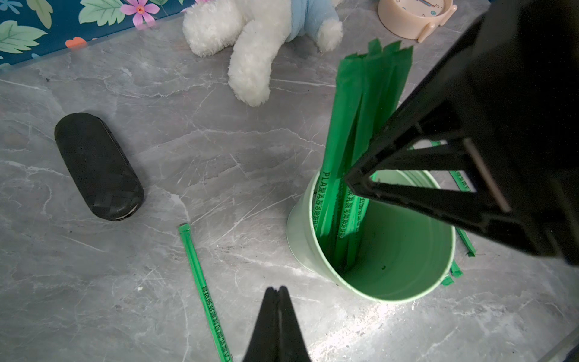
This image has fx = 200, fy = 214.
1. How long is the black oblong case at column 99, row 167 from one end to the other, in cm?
16.5 cm
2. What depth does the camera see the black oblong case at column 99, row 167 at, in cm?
25.9 cm
